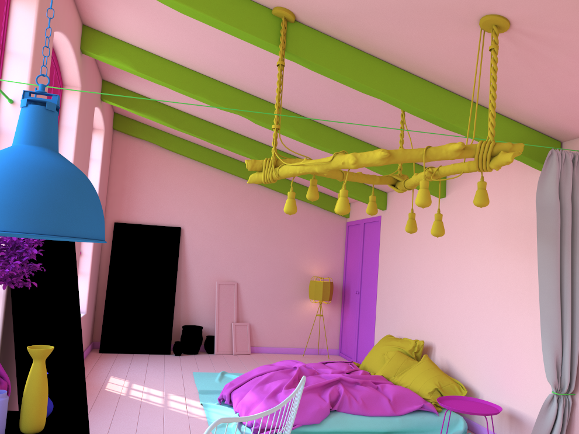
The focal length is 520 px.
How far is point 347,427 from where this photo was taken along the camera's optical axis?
5.12 m

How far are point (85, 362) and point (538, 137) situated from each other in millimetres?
6777

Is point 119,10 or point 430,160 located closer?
point 430,160

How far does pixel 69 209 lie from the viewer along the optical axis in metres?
1.66

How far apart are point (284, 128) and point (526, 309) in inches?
128

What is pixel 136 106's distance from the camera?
7565 mm

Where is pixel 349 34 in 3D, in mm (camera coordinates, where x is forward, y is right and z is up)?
(4095, 474, 1440)

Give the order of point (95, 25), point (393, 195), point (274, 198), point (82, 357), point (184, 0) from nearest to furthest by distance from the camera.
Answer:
point (184, 0), point (82, 357), point (95, 25), point (393, 195), point (274, 198)

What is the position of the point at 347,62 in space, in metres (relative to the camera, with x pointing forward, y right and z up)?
(4.24, 0.47, 1.26)

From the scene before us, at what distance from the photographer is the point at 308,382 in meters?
5.72

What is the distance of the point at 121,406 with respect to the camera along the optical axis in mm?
5627

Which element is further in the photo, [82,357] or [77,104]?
[77,104]

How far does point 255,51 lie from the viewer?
195 inches

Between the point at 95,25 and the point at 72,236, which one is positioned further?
the point at 95,25

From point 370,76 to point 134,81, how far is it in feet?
13.1

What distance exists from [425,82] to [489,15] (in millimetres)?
1097

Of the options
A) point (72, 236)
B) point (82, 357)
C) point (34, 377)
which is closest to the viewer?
point (72, 236)

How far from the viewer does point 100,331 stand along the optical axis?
8967mm

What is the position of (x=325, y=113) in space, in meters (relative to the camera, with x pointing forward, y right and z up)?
(5.90, 0.41, 1.18)

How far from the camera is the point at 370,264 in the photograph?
8.83 meters

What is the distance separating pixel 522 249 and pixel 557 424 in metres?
1.63

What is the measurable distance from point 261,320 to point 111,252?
2.95 m

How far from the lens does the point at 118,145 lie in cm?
927
